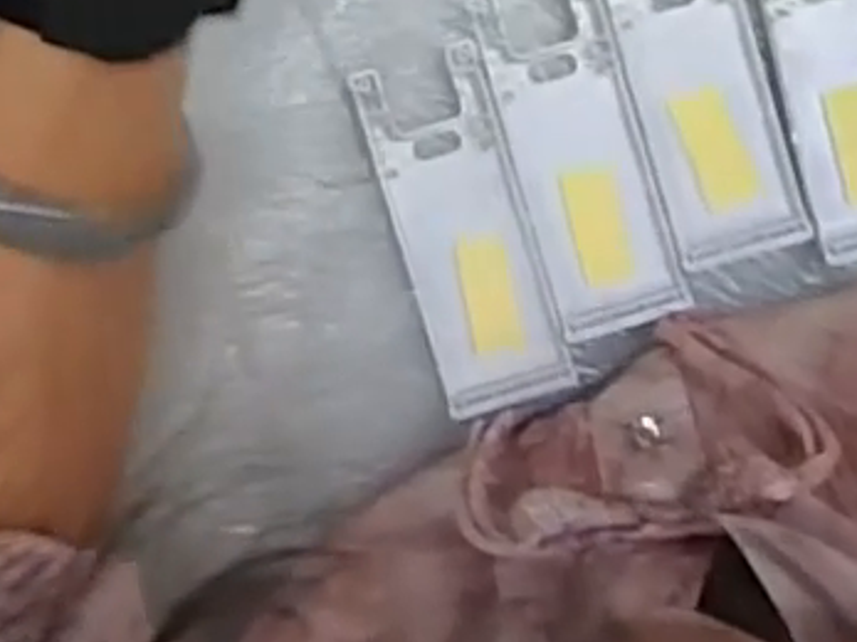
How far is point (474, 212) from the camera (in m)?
0.426
